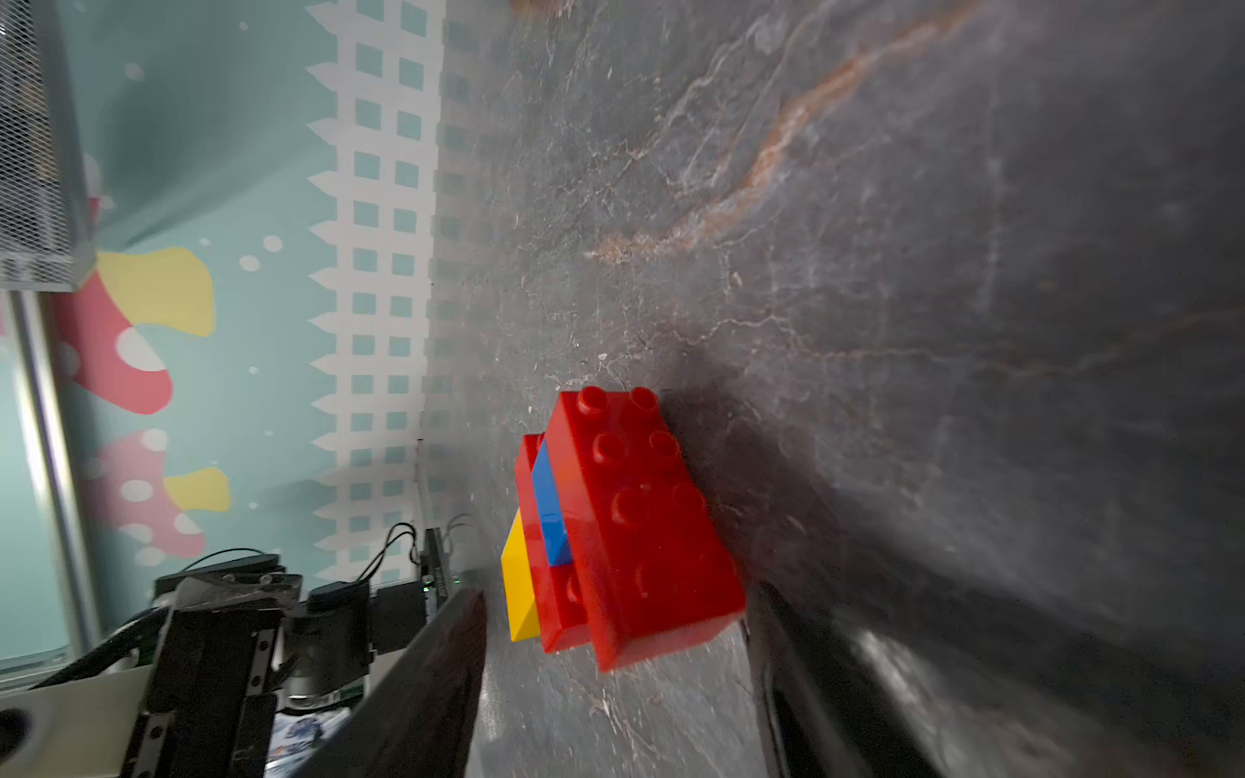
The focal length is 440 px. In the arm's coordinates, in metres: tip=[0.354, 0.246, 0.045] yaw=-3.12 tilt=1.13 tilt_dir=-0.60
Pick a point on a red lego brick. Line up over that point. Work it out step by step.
Red lego brick: at (659, 581)
Spot straight below the gripper: (616, 625)
Error right in the image ≈ 0.005 m
Error up in the image ≈ 0.009 m
Image right, in the arm's axes = (cos(yaw), sin(yaw)) = (cos(-3.12), sin(-3.12)) = (-1.000, -0.022)
Image up, in the arm's axes = (-sin(yaw), cos(yaw)) = (0.022, -1.000)
Move = error right × image right + error up × image up = 0.005 × (-1.000, -0.022) + 0.009 × (0.022, -1.000) = (-0.005, -0.009) m
Target = tip + move = (0.354, 0.246) + (-0.005, -0.009) = (0.349, 0.237) m
Distance to move = √((-0.005)² + (-0.009)²) = 0.010 m
Already lined up (within 0.02 m)? 0.010 < 0.02, so yes
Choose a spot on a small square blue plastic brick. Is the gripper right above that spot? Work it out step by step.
Small square blue plastic brick: at (542, 474)
Spot straight below the gripper: (616, 625)
Error right in the image ≈ -0.038 m
Error up in the image ≈ 0.027 m
Image right, in the arm's axes = (cos(yaw), sin(yaw)) = (cos(-3.12), sin(-3.12)) = (-1.000, -0.022)
Image up, in the arm's axes = (-sin(yaw), cos(yaw)) = (0.022, -1.000)
Move = error right × image right + error up × image up = -0.038 × (-1.000, -0.022) + 0.027 × (0.022, -1.000) = (0.039, -0.026) m
Target = tip + move = (0.354, 0.246) + (0.039, -0.026) = (0.393, 0.220) m
Distance to move = √(0.039² + (-0.026)²) = 0.047 m
Lined up (within 0.02 m)? 0.047 ≥ 0.02, so no
